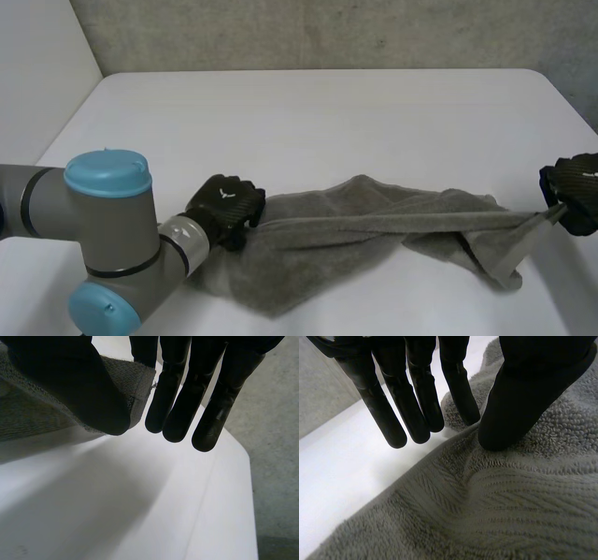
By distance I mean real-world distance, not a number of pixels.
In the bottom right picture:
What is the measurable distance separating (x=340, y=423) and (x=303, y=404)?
121 millimetres

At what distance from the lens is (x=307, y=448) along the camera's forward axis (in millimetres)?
455

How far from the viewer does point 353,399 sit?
588 millimetres

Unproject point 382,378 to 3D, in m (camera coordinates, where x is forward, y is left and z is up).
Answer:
(0.629, 0.229, 0.245)

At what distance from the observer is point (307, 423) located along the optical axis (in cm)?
52.4

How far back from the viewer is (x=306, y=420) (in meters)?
0.52

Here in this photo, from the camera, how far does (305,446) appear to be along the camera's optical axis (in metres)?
0.46

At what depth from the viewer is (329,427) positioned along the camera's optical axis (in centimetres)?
50.5

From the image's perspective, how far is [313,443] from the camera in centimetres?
46.3

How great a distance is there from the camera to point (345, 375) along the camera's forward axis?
0.56 m

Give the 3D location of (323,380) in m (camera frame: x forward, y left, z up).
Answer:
(0.527, 0.365, 0.202)

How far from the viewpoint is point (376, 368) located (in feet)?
2.00

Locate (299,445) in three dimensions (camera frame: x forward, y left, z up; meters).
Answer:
(0.475, 0.390, 0.011)
